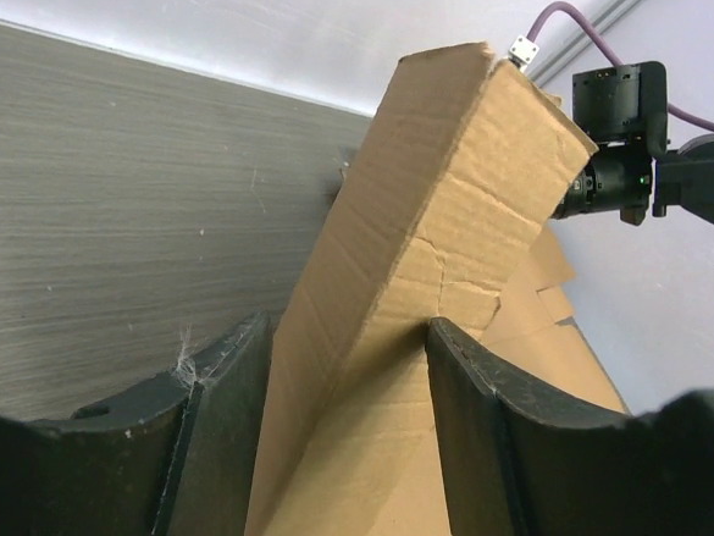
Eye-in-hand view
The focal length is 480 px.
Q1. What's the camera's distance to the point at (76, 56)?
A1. Approximately 43 centimetres.

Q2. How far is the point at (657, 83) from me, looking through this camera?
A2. Approximately 36 centimetres.

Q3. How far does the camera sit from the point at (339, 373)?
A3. Approximately 14 centimetres.

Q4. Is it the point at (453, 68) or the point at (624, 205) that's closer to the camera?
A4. The point at (453, 68).

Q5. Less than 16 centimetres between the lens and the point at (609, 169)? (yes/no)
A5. No.

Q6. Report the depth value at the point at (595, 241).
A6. Approximately 83 centimetres.

